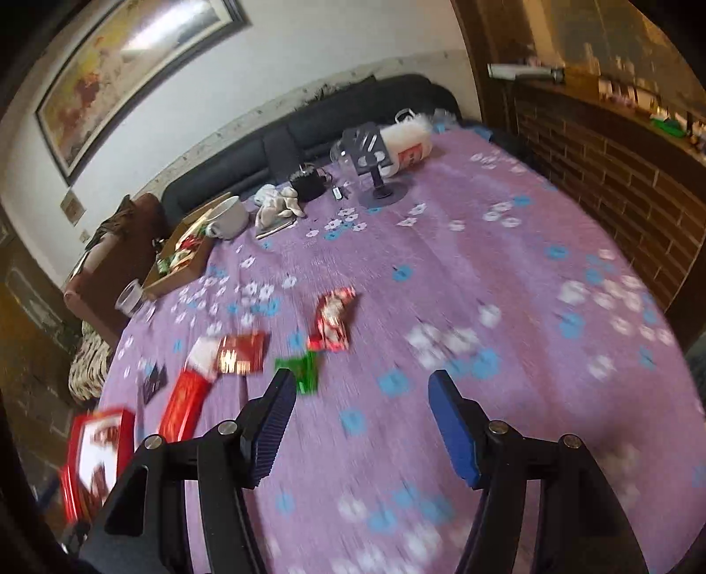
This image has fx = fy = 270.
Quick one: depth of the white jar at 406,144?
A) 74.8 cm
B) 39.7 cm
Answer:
B
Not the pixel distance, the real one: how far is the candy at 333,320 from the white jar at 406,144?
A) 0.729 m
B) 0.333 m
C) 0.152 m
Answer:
B
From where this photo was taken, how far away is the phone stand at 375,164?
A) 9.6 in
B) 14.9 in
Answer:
B
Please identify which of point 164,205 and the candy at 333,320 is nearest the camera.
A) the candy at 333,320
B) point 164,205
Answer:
A
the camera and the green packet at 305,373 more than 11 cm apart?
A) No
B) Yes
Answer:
B
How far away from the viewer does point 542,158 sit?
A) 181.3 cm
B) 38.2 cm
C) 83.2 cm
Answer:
C
